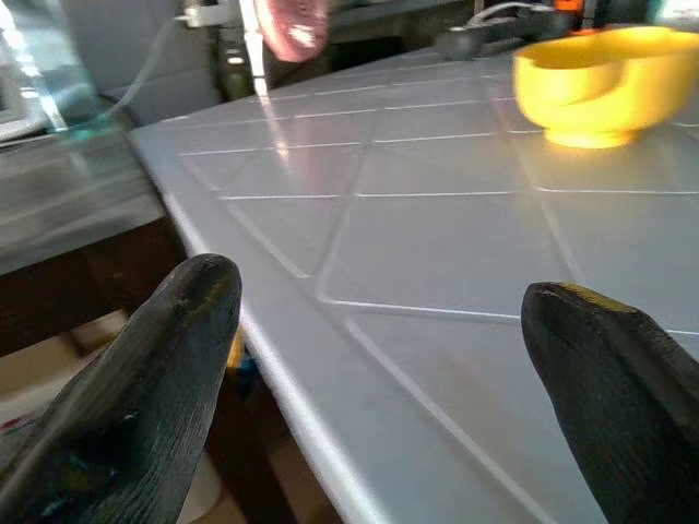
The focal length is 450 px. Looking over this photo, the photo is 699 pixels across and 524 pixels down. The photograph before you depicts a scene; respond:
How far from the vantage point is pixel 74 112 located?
59.9 centimetres

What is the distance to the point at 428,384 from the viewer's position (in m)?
0.141

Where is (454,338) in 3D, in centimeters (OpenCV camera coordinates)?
(3.6, 2.9, 15.8)

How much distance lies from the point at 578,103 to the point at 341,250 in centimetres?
16.8

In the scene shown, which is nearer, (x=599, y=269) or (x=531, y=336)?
(x=531, y=336)

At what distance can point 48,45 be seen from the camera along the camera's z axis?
0.552 meters

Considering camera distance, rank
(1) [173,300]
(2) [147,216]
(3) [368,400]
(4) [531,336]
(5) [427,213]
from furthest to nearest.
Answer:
(2) [147,216], (5) [427,213], (3) [368,400], (4) [531,336], (1) [173,300]

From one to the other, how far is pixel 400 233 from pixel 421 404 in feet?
0.368

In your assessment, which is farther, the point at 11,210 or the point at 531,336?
the point at 11,210

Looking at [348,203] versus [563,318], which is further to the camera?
[348,203]

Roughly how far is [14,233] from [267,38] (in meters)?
0.411

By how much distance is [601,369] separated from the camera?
73 millimetres

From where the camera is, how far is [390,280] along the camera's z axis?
19.6cm

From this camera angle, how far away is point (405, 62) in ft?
2.253

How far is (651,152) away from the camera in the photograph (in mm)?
266

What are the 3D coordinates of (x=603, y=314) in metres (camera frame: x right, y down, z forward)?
(0.044, 0.010, 0.077)

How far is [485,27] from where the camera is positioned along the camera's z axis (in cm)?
61.1

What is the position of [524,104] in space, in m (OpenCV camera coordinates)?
(0.112, -0.101, 0.288)

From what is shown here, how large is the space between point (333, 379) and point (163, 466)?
0.090 meters

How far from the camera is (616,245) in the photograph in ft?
0.621

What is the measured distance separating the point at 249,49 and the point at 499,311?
2.106 ft

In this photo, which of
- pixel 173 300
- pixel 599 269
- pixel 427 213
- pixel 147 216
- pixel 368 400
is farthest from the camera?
pixel 147 216

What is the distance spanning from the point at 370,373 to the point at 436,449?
36 millimetres
